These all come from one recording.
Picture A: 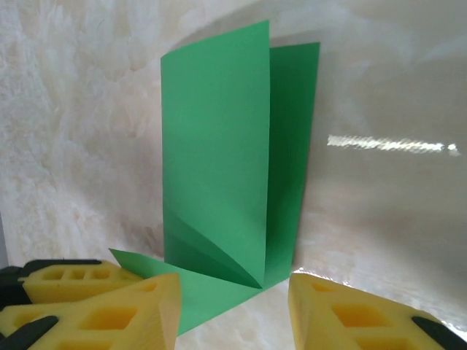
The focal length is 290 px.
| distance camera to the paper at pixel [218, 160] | 14.3 centimeters. |
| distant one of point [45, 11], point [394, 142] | Point [45, 11]. |
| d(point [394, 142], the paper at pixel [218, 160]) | 7.8 centimeters. |
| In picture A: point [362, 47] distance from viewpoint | 9.8 centimeters. |
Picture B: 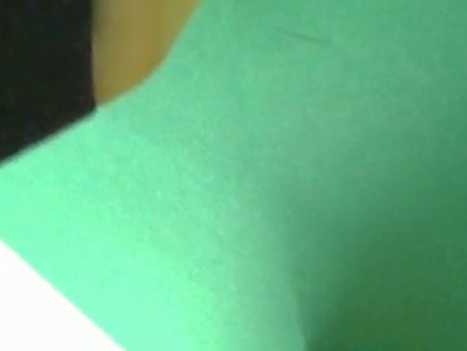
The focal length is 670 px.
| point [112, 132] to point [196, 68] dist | 1.8 centimeters. |
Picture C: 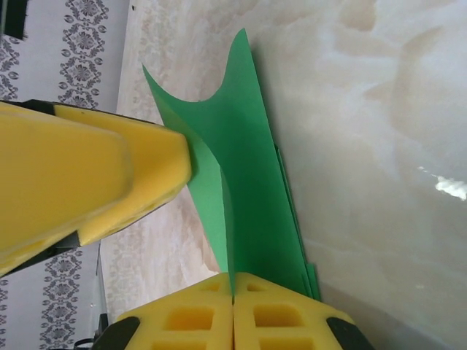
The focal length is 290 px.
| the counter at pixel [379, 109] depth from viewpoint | 7.1 centimeters. |
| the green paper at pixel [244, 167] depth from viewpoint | 10.1 centimeters. |
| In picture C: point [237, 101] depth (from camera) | 10.9 centimeters. |
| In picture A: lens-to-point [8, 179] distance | 43.8 centimeters. |
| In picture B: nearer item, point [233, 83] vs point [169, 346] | Point [233, 83]. |
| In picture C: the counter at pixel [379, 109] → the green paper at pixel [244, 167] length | 4.6 centimeters. |
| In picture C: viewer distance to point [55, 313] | 63.6 centimeters. |
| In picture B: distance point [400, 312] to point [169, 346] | 4.0 centimeters. |
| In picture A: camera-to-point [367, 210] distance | 10.5 centimeters. |
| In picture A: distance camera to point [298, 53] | 11.1 centimeters. |
